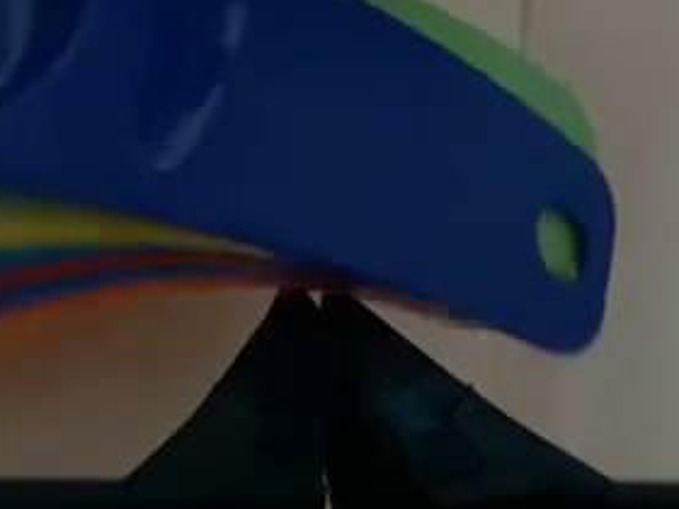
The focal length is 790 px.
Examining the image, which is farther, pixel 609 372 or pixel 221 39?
pixel 609 372

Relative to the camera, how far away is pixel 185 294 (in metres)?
0.15

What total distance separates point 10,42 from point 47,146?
0.052 ft

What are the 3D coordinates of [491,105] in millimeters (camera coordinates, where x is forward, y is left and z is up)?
(104, -19, 20)

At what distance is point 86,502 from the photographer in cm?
3.4

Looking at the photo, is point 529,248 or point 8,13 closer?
point 8,13

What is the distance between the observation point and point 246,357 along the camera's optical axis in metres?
0.09

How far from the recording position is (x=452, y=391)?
0.08 meters

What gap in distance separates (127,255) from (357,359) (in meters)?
0.03

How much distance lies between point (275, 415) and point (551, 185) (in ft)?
0.18

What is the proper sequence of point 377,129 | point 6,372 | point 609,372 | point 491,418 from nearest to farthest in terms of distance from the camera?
point 491,418 < point 377,129 < point 6,372 < point 609,372

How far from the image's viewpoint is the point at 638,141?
201 mm

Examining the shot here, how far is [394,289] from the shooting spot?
9.1cm

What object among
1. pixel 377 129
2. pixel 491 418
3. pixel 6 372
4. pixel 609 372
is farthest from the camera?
pixel 609 372

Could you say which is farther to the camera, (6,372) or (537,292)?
(6,372)

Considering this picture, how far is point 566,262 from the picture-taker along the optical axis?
0.11 metres

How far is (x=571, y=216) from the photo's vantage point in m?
0.11

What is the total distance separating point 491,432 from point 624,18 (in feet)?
0.56

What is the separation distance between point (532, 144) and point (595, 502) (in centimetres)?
7.2

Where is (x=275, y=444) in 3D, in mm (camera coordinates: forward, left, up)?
(65, 5, -15)

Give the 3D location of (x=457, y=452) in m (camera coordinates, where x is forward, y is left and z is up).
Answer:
(0.066, -0.009, -0.016)

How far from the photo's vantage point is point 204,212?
81mm

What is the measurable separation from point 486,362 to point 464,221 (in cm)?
8.1
